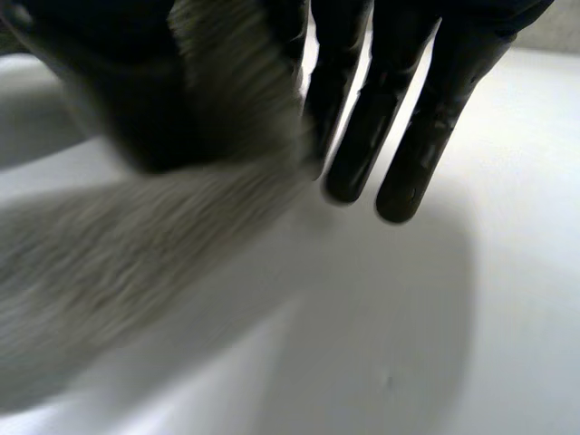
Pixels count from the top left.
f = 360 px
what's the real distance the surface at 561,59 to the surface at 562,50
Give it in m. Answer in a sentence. I get 0.049 m.
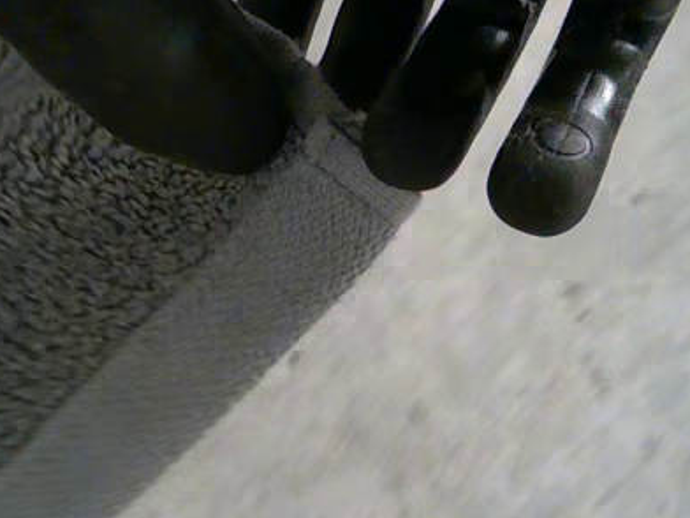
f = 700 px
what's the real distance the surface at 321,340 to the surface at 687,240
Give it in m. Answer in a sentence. I get 0.387 m.
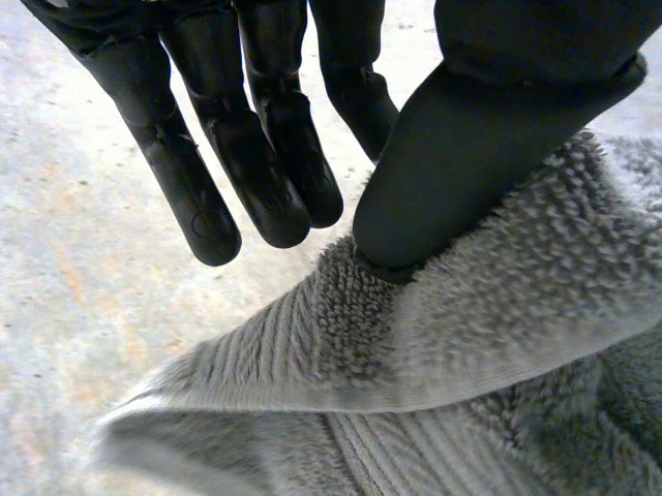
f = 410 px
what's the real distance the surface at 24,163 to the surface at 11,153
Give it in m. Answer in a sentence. I get 0.029 m.
